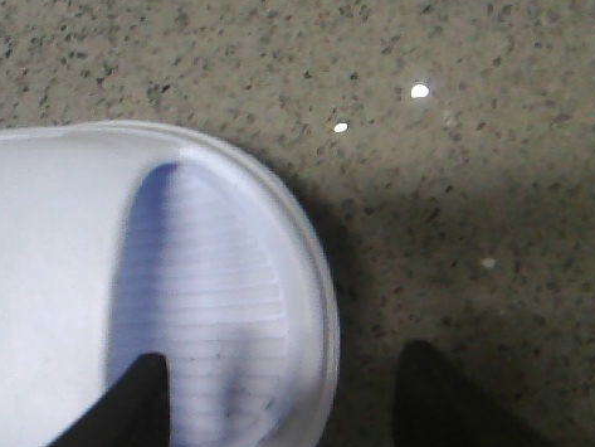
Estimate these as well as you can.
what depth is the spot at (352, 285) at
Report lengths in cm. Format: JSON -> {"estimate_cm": 16.9}
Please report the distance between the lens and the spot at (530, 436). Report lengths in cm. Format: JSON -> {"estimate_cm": 8.2}
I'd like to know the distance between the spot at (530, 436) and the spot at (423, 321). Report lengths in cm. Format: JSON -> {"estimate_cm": 8.2}
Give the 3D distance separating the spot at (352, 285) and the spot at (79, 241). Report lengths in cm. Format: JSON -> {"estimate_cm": 7.2}
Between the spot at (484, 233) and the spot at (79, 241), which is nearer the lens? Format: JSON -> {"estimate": "spot at (79, 241)"}
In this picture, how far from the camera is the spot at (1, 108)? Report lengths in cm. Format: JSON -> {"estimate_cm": 20.5}
